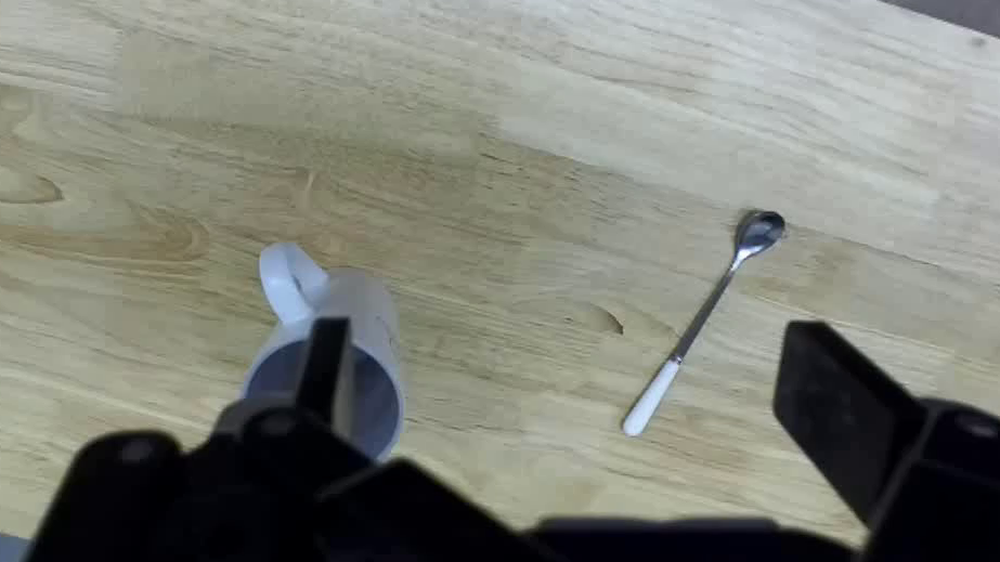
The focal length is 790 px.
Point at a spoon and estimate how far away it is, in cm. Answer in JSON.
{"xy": [761, 225], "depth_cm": 49.9}
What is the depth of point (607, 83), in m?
0.48
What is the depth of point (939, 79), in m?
0.47
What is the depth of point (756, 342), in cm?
53.1
